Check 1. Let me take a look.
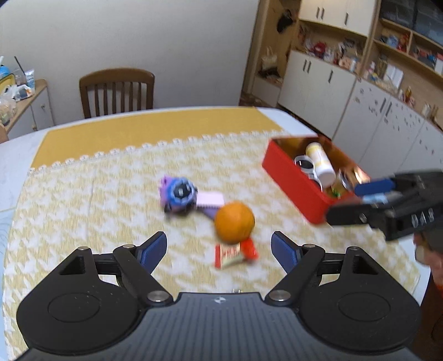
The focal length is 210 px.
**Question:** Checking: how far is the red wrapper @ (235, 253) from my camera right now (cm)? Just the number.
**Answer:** 24.5

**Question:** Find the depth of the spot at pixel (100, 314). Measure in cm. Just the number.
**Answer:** 4.6

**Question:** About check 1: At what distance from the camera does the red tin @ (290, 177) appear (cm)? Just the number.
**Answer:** 34.6

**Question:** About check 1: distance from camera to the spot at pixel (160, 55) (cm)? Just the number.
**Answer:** 97.3

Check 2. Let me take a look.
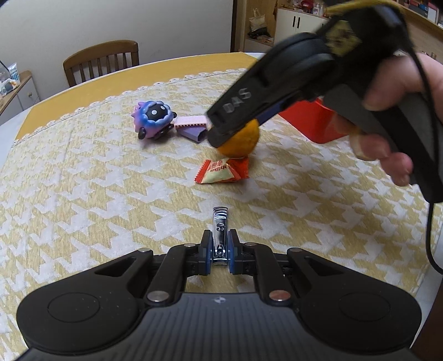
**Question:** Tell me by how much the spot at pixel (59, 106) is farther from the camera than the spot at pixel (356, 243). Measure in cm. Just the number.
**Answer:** 16.9

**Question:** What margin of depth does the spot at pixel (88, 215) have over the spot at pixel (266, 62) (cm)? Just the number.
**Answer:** 9.8

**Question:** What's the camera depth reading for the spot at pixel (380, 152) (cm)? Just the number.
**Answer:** 9.9

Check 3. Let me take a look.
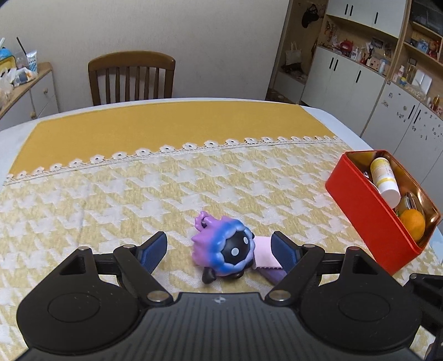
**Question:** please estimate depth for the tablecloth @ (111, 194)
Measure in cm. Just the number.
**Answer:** 21.8

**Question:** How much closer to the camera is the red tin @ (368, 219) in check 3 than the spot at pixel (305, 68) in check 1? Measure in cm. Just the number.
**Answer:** 180.5

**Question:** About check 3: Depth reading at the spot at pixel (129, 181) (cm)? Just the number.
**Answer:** 23.7

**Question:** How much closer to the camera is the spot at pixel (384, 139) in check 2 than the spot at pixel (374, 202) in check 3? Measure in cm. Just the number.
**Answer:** 11.0

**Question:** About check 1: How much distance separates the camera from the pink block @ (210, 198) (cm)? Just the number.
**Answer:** 30.8

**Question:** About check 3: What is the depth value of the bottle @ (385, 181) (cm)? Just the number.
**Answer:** 25.9

